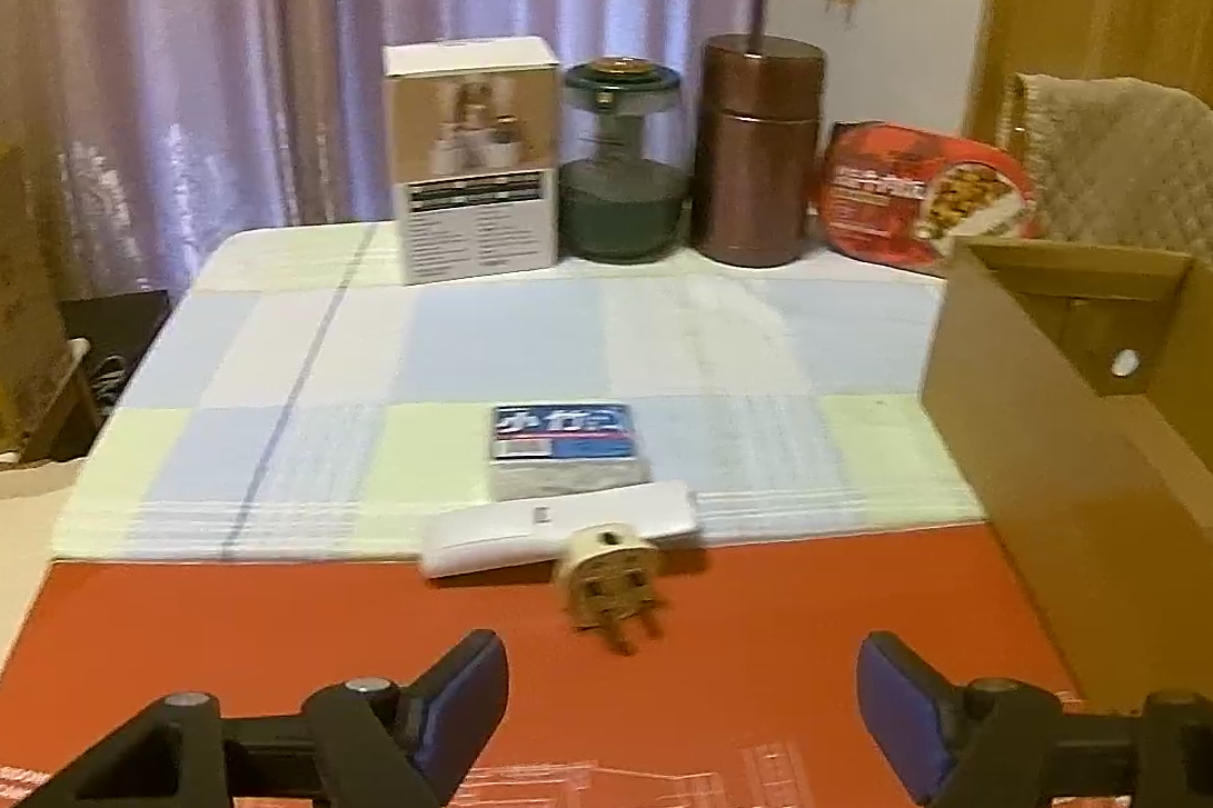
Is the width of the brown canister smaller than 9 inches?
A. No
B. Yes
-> B. Yes
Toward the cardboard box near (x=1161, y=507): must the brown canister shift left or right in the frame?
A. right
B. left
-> A. right
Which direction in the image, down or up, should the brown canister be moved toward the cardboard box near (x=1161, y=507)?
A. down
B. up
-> A. down
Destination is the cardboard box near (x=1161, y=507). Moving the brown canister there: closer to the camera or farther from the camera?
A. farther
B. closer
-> B. closer
